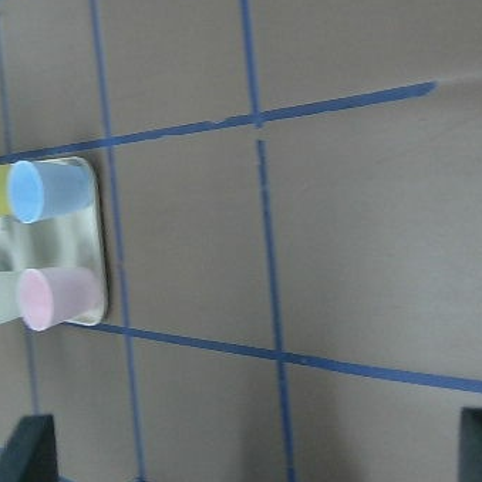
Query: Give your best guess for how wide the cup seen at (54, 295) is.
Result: 3 inches
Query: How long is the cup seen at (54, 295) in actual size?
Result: 4 inches
